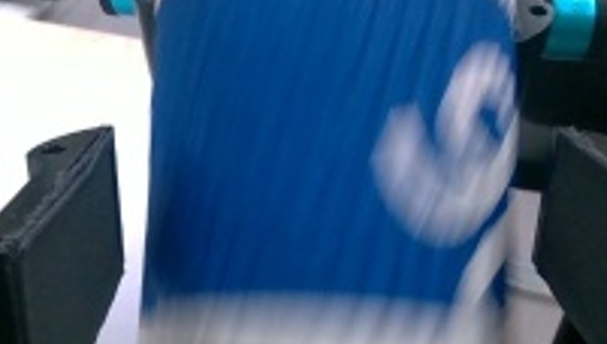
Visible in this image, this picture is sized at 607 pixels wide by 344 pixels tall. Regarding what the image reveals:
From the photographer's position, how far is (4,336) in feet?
0.220

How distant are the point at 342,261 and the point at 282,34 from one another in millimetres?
37

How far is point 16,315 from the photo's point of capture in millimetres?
66

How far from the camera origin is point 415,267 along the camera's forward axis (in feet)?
0.255

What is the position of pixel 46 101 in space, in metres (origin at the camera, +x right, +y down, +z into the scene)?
(-0.188, -0.052, 0.469)

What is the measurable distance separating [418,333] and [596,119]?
31.1 centimetres

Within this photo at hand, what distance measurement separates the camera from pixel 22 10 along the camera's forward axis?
183.3 cm

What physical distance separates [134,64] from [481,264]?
49.3 centimetres

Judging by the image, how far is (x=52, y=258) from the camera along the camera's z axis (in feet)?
0.237

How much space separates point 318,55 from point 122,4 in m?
0.089

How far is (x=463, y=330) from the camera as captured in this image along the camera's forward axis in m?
0.080

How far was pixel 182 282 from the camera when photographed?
83 millimetres

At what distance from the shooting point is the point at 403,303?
0.077 m

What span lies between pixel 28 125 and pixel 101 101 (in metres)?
0.059

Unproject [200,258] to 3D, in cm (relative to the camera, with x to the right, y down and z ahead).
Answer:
(-1.3, 1.1, 8.2)

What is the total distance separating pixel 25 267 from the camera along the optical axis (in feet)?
0.218

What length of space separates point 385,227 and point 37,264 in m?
0.039

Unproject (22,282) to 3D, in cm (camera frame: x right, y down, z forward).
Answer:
(-2.9, 1.1, 6.6)
